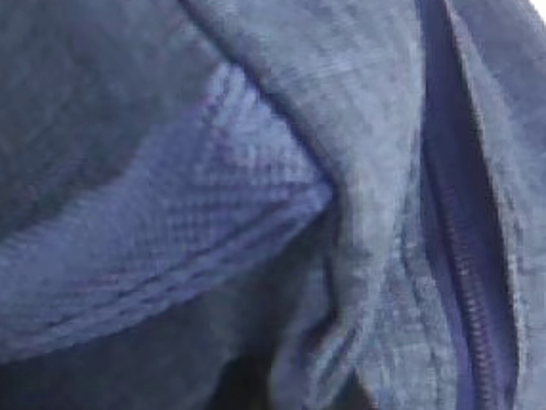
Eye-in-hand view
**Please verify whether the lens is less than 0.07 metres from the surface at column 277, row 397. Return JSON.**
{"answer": false}

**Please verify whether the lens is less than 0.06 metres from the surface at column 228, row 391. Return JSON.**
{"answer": false}

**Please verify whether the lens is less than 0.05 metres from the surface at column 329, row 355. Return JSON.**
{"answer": false}

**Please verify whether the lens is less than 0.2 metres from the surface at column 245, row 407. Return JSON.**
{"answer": true}

